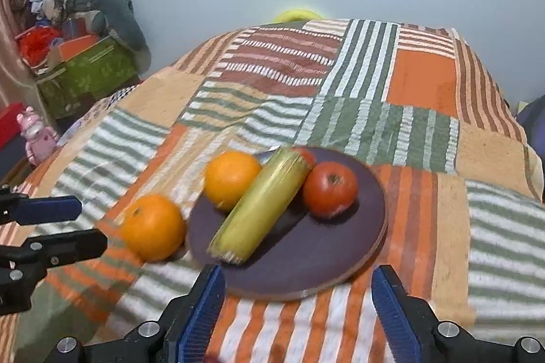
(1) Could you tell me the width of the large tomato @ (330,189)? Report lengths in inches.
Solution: Somewhere near 2.0 in.
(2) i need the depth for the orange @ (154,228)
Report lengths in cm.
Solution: About 24.3 cm from the camera.
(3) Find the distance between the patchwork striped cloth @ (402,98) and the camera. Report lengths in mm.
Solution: Approximately 409 mm.
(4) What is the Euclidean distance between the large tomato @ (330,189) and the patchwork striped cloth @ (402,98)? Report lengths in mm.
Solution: approx 248 mm
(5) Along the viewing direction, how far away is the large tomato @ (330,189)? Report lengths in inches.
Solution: 9.9 in.
